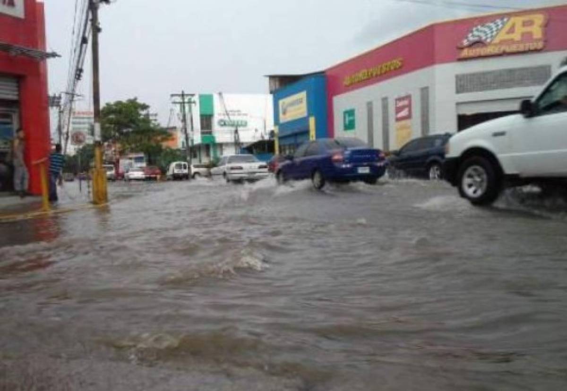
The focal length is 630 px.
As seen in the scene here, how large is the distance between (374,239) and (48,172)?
37.8 feet

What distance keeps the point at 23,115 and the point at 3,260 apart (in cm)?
1110

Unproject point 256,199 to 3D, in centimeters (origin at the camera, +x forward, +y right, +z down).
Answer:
(1405, -59, 8)

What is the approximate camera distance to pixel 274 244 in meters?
7.00

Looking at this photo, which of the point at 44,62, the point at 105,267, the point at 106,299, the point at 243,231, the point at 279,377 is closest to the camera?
the point at 279,377

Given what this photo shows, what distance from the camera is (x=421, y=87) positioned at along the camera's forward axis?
2798cm

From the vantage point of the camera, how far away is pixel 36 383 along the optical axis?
308cm

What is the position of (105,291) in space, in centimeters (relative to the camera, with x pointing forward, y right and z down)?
(506, -143, 77)

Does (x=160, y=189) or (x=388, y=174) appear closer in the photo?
(x=388, y=174)

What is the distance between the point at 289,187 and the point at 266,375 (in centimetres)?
1364

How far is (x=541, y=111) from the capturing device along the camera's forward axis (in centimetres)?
806

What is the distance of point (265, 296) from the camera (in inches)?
184

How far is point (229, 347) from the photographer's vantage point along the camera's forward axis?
3496 millimetres

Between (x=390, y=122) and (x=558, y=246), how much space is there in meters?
25.4

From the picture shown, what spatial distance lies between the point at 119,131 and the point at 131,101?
3168 mm

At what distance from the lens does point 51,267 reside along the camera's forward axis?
638 centimetres

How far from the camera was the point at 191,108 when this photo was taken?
6619cm

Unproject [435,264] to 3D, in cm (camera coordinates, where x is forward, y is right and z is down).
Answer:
(536, 130, 59)

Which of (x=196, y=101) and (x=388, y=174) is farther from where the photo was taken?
(x=196, y=101)

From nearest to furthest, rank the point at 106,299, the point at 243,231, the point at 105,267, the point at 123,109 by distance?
the point at 106,299 → the point at 105,267 → the point at 243,231 → the point at 123,109

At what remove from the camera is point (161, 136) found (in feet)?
205

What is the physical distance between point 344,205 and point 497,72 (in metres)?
17.3

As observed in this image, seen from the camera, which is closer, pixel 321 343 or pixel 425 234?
pixel 321 343
